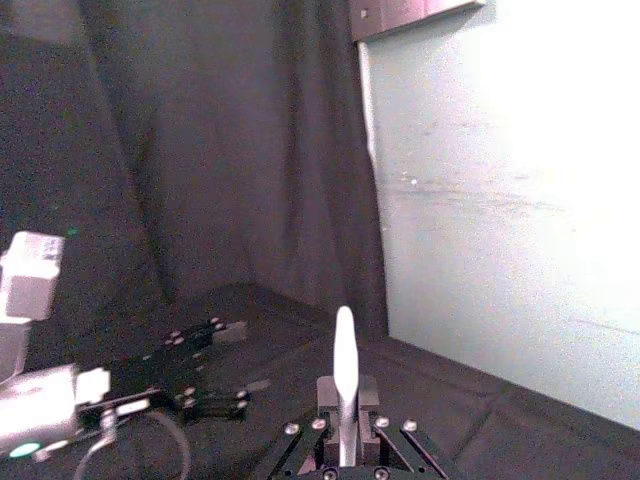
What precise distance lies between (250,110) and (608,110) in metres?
0.611

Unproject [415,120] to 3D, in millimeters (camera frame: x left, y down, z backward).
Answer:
(-195, -244, -797)

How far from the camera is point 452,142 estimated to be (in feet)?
2.469

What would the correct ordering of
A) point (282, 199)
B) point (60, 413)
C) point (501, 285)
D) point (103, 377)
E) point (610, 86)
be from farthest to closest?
point (282, 199), point (501, 285), point (610, 86), point (103, 377), point (60, 413)

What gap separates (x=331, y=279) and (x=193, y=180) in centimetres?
39.0

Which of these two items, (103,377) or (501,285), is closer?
(103,377)

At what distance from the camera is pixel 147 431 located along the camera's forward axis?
462 mm

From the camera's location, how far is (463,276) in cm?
81.4

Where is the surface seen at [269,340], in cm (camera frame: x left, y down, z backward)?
(7.9, 15.8, -62.4)

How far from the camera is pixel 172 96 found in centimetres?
72.9

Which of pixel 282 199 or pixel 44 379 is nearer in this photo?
pixel 44 379

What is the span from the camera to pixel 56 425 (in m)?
0.289

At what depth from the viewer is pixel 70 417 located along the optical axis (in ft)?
0.963

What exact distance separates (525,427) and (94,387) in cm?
40.4

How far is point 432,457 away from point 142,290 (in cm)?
78.2

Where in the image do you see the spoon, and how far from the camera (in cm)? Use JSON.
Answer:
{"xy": [345, 373], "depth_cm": 14.6}

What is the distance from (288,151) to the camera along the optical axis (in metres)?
0.850

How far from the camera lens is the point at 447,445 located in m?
0.384
